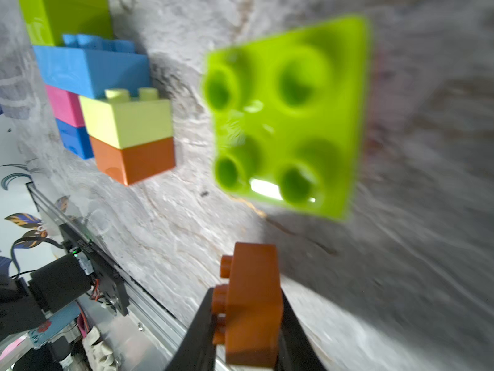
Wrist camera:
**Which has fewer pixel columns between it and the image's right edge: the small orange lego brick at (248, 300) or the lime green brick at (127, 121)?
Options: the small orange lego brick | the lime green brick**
the small orange lego brick

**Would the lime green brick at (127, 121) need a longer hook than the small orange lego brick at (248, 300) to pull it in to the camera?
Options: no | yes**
yes

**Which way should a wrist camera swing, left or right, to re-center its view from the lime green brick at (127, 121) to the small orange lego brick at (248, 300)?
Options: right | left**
right

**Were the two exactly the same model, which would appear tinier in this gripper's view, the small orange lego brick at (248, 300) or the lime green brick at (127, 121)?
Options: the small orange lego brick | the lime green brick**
the lime green brick

